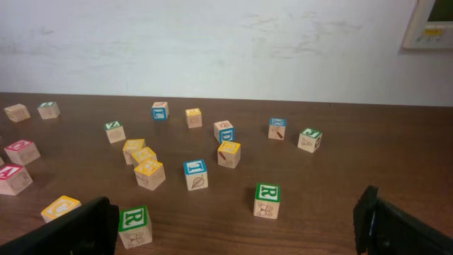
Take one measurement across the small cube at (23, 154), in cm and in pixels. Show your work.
Actual size ≈ 4.1 cm
Endpoints: (17, 141), (28, 163)
Apparent size = √((28 - 17)² + (163 - 141)²) = 25 px
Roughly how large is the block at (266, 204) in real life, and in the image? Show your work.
Actual size ≈ 4.2 cm
Endpoints: (265, 217), (269, 183)
Apparent size = √((269 - 265)² + (217 - 183)²) = 34 px
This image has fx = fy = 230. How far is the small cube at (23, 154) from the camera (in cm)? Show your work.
Distance = focal length · actual size / apparent size = 230 · 4.1 / 25 = 37.7 cm
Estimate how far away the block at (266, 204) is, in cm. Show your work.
Distance = focal length · actual size / apparent size = 230 · 4.2 / 34 = 28.4 cm
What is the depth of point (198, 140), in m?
0.452
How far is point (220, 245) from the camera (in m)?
0.261
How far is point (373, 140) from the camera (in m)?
0.447
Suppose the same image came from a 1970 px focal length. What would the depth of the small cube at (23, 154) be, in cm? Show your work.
Distance = focal length · actual size / apparent size = 1970 · 4.1 / 25 = 323.1 cm
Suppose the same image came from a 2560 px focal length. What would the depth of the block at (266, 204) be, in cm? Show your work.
Distance = focal length · actual size / apparent size = 2560 · 4.2 / 34 = 316.2 cm
